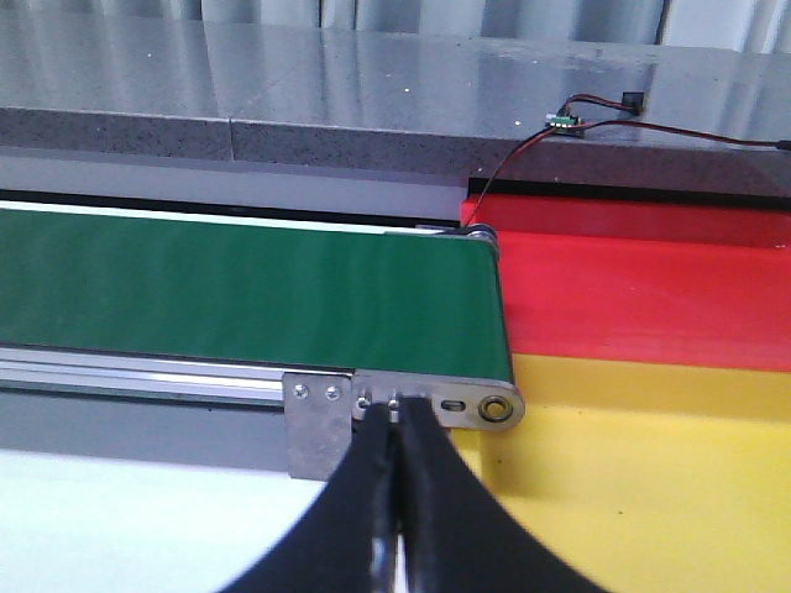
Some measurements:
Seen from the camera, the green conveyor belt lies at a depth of 346 millimeters.
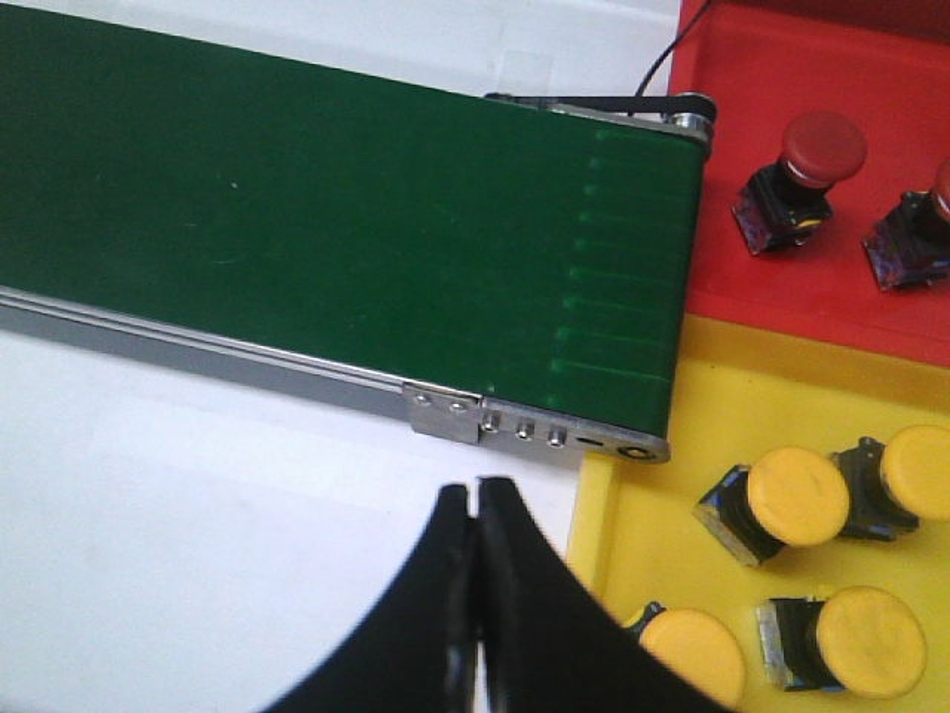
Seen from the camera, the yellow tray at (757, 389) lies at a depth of 374 millimeters.
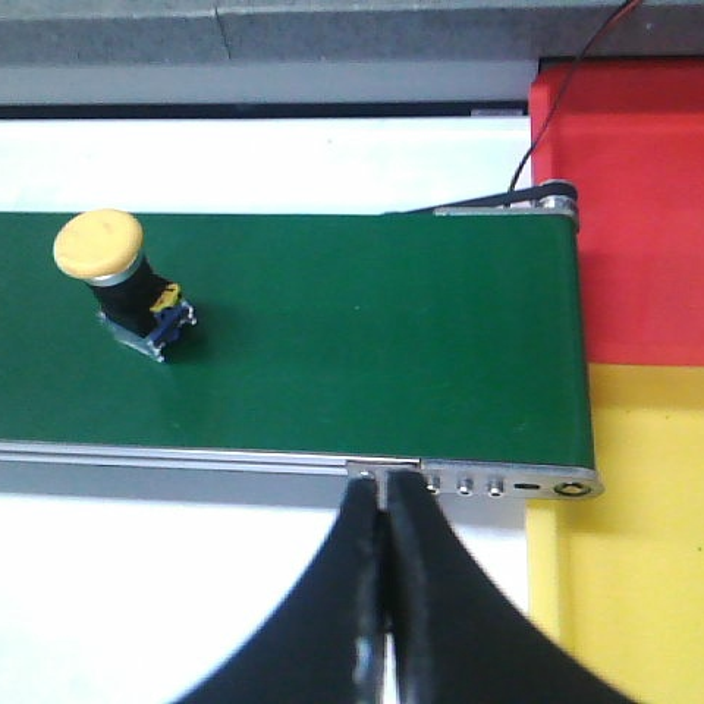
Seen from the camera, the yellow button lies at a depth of 311 millimeters.
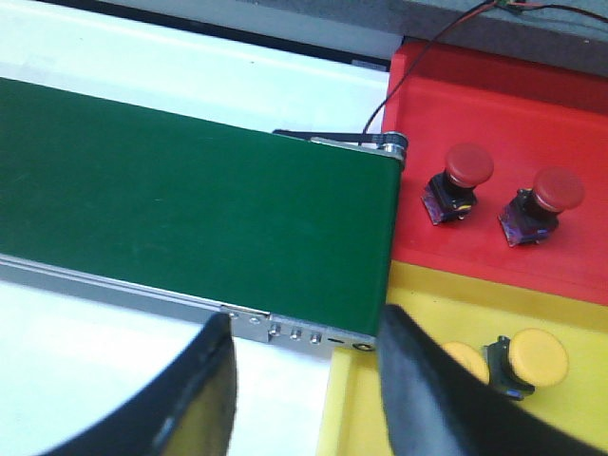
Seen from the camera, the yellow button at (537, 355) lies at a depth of 308 millimeters.
